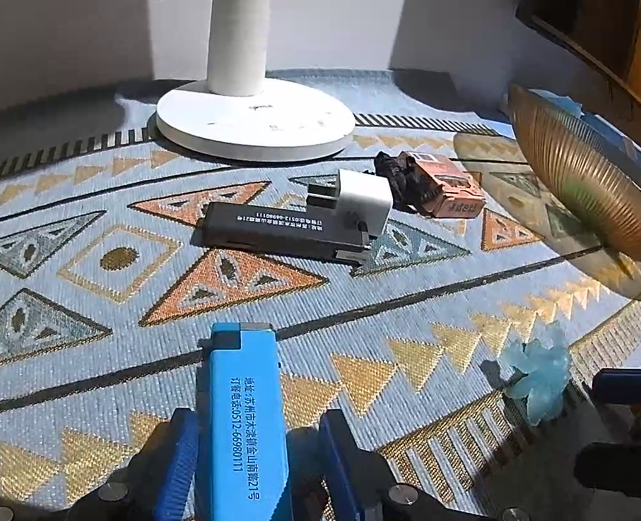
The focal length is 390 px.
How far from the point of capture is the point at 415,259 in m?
0.207

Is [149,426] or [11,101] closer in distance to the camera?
[149,426]

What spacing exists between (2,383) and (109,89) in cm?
30.2

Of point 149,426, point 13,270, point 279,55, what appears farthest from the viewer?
point 279,55

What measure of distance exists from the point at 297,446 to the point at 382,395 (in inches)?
1.58

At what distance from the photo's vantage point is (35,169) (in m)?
0.213

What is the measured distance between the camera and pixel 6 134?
245mm

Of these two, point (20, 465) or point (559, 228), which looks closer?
point (20, 465)

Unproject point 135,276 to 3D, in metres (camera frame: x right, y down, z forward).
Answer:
(-0.082, 0.006, 0.159)

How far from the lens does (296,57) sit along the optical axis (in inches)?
14.84

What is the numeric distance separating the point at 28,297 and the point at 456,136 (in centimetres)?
39.4

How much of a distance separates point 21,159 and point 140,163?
4.09 inches

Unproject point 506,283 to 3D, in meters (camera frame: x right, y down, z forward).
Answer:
(0.112, 0.010, 0.212)

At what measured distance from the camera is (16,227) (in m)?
0.169

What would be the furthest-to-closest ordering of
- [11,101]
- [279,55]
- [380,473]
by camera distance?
[279,55] → [11,101] → [380,473]

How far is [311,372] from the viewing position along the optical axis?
14.2 cm

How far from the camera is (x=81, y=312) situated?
0.139 meters

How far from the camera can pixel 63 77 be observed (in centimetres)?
27.5

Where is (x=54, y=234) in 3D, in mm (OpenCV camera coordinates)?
(-138, -19, 170)

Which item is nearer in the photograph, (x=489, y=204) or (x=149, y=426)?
(x=149, y=426)

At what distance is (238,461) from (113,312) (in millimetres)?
84

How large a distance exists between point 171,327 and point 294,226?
0.251 ft

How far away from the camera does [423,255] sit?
0.697ft
